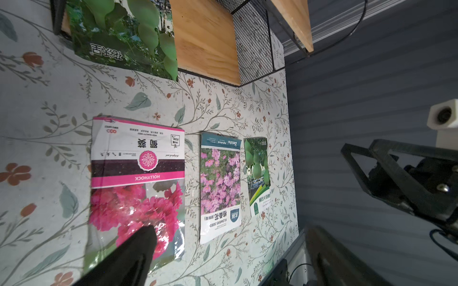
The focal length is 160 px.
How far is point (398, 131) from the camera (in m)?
0.484
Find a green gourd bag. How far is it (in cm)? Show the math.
Pixel: (123, 35)
Edges: (72, 40), (174, 40)
Apparent size = 174 - 72 = 102 px
Physical size ≈ 11.7 cm
Depth = focal length × physical size / apparent size = 160 × 11.7 / 102 = 18.4 cm
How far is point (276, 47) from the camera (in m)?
0.594
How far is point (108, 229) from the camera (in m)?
0.170
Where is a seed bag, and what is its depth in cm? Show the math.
Pixel: (137, 151)
Edges: (91, 194), (184, 200)
Apparent size = √((184 - 91)² + (200 - 194)²) = 93 px
Physical size ≈ 11.0 cm
Depth = focal length × physical size / apparent size = 160 × 11.0 / 93 = 18.9 cm
